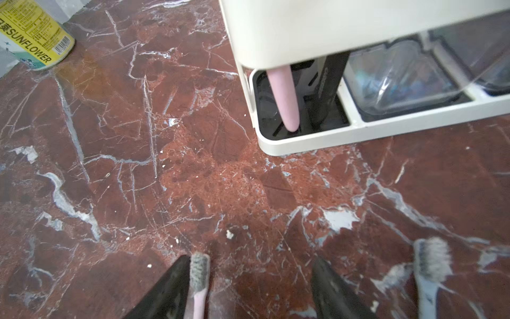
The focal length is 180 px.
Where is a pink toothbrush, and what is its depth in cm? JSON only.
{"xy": [279, 74], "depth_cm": 8.7}
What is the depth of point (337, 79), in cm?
10.5
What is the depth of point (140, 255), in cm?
14.0
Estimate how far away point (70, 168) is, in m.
0.191
